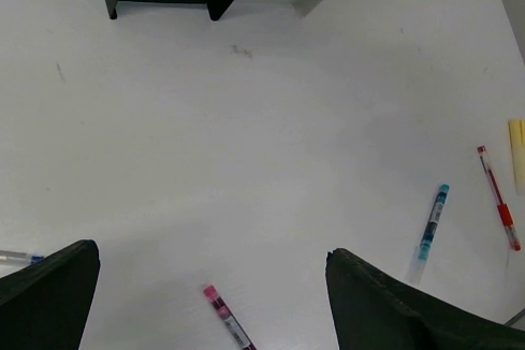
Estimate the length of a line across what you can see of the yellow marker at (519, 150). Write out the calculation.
Actual size ≈ 11.2 cm
Edges: (518, 119), (522, 194)
Size in pixels = sqrt((522 - 518)^2 + (194 - 119)^2) = 75 px
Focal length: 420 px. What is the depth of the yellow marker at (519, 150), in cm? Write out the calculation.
Distance from the camera = focal length * actual size / size in pixels = 420 * 11.2 / 75 = 62.7 cm
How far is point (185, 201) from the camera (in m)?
0.356
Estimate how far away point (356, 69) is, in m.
0.489
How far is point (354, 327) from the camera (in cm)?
11.6
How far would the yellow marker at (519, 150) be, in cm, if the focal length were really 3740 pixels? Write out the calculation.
Distance from the camera = focal length * actual size / size in pixels = 3740 * 11.2 / 75 = 558.5 cm
